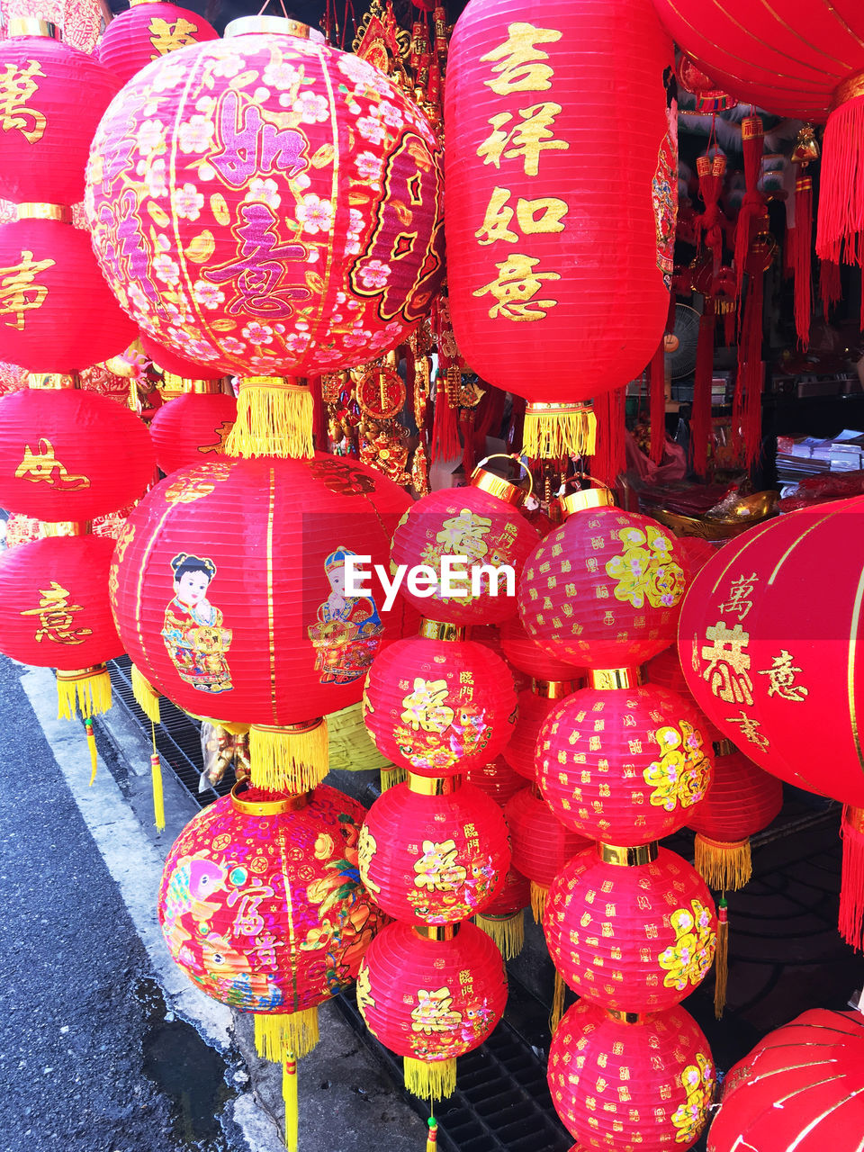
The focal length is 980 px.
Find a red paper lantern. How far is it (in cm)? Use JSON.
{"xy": [268, 204], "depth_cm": 94.2}
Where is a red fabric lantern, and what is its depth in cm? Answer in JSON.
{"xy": [259, 597], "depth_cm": 105.7}
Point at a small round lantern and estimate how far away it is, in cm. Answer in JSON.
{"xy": [431, 999], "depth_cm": 108.7}
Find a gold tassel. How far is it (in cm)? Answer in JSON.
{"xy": [721, 957], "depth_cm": 123.5}
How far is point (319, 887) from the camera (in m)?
1.253
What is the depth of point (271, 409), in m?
1.125
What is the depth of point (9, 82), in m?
1.226
